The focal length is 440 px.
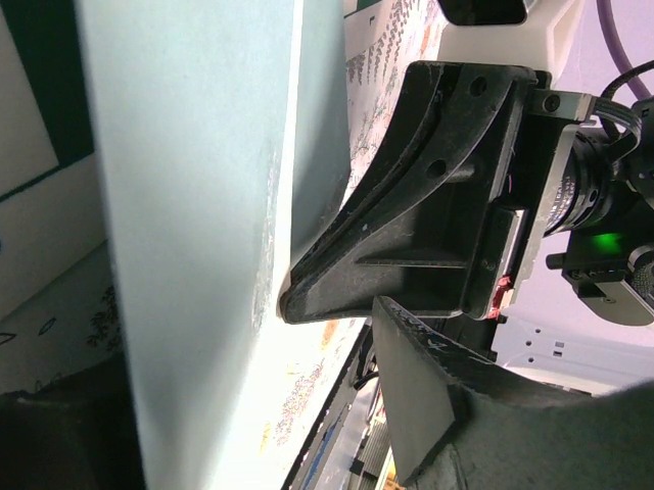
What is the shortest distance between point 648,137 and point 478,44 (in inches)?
3.42

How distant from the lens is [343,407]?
50.2 centimetres

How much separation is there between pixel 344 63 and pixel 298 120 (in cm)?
4.5

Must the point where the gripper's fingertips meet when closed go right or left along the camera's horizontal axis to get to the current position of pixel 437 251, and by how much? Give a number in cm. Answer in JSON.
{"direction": "right", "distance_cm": 5.7}

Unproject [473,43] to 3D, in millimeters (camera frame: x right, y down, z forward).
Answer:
(61, -84, 186)

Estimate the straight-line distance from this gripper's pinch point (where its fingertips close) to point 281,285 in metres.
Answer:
0.02

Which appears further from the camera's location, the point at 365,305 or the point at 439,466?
the point at 365,305

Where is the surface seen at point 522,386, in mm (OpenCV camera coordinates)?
(33, 24, 74)

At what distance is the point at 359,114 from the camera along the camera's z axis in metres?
0.23

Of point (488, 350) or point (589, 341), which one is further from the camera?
point (488, 350)

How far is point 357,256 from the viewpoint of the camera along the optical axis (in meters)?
0.17

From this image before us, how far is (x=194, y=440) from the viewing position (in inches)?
3.83

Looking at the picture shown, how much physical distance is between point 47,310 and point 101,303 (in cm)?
1.4

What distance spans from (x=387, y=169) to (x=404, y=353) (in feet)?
0.33

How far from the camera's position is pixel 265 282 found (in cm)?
14.6

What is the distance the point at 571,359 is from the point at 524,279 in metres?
0.33

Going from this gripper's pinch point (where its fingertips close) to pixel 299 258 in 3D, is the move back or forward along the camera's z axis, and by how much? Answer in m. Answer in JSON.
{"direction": "forward", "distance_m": 0.027}

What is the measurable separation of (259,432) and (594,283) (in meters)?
0.20

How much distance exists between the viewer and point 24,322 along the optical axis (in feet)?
0.26

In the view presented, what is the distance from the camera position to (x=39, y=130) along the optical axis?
0.07m

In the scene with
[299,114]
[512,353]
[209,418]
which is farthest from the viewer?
[512,353]

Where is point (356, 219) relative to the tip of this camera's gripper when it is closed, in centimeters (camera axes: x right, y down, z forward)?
(2.1, -3.0, 2.4)

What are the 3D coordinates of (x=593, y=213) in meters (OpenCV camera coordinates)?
(0.134, -0.016, 0.227)

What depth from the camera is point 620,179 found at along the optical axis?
221mm

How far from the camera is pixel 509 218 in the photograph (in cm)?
17.4

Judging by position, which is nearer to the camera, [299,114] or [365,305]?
[299,114]

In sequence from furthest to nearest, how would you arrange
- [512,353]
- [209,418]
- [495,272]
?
1. [512,353]
2. [495,272]
3. [209,418]
